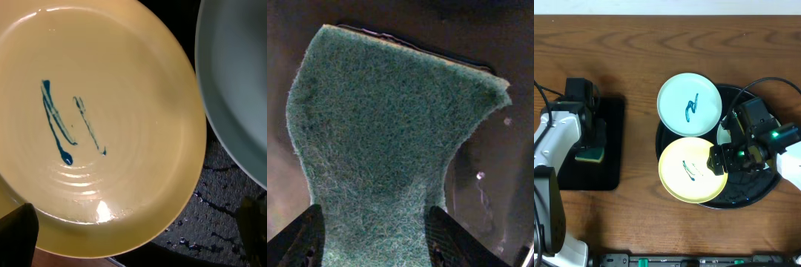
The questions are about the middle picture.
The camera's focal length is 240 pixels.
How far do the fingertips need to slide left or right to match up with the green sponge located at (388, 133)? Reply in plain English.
Looks like 0.7cm right.
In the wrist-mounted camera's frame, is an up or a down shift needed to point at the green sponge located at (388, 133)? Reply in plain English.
Looks like up.
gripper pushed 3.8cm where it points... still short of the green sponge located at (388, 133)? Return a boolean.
false
